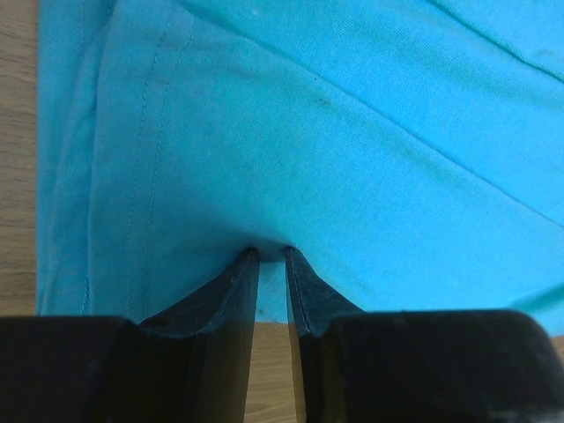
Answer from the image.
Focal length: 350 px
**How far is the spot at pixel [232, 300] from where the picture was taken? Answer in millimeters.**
It's roughly 88 millimeters from the lens.

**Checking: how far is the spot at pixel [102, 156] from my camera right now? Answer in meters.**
I'd say 0.107 meters.

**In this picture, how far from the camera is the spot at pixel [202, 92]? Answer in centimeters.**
Its depth is about 11.0 centimeters.

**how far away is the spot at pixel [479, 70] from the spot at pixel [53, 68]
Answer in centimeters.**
About 16.0 centimeters.

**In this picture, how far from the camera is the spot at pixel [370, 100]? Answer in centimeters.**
The spot at pixel [370, 100] sits about 13.5 centimeters away.

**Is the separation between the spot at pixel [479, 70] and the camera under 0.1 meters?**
no

